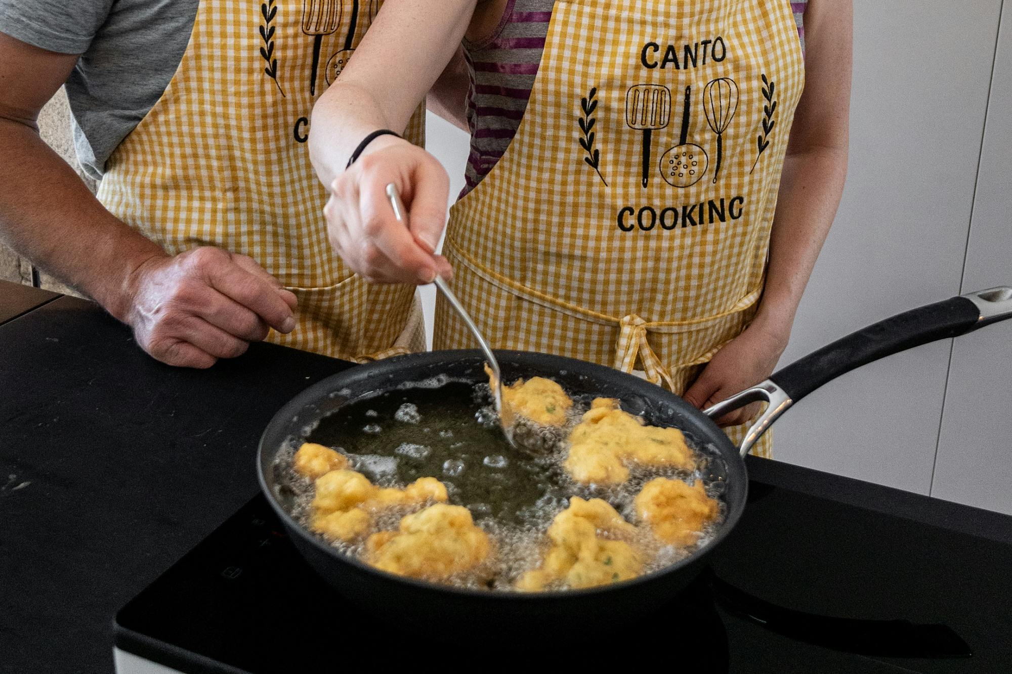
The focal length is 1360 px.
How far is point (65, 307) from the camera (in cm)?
103.7
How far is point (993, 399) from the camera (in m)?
1.585
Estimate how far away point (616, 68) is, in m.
0.992
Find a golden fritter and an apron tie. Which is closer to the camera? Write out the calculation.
Golden fritter: at (362, 502), depth ≈ 72.5 cm
Apron tie: at (640, 349), depth ≈ 107.5 cm
Depths: 72.5 < 107.5
Answer: golden fritter
